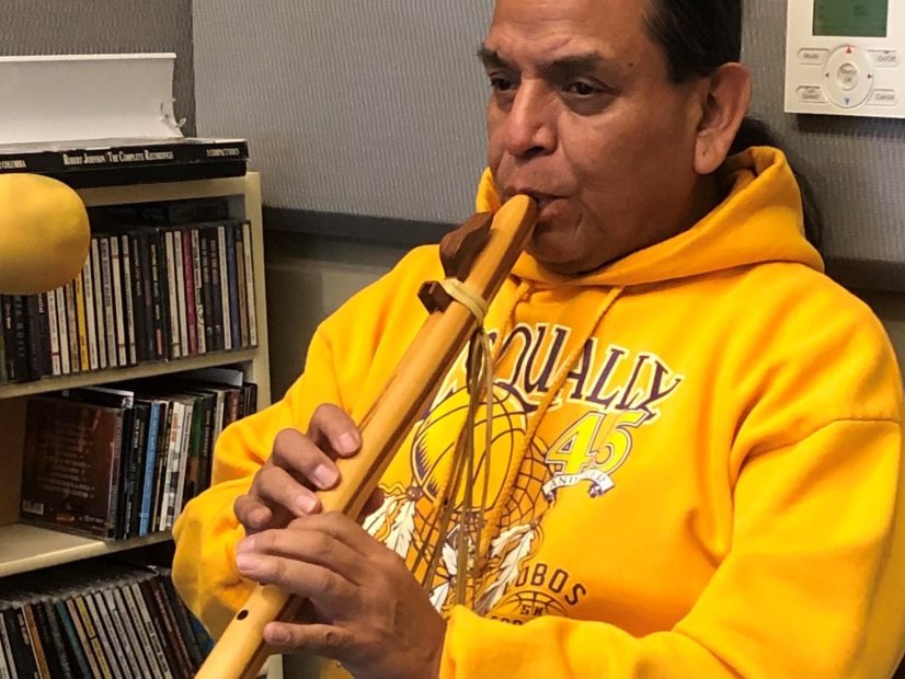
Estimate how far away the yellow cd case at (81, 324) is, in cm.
158.1
